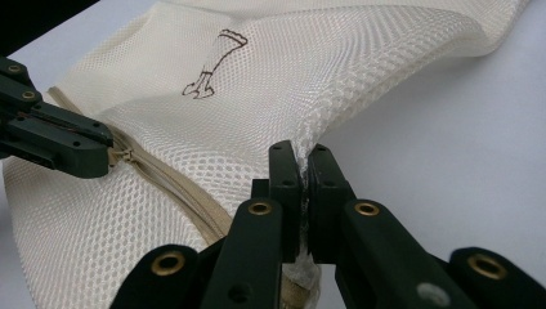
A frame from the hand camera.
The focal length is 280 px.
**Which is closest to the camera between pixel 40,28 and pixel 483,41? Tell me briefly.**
Pretty sure it's pixel 483,41.

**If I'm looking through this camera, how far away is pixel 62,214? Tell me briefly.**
I'd say 0.156m.

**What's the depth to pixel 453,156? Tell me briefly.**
The camera is 0.167m from pixel 453,156.

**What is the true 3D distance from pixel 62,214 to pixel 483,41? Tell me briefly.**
That's roughly 0.288m.

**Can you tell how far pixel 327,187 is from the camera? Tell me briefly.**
0.078m from the camera.

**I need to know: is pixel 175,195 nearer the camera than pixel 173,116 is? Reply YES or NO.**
YES

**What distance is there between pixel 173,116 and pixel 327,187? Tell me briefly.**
Looks like 0.168m.

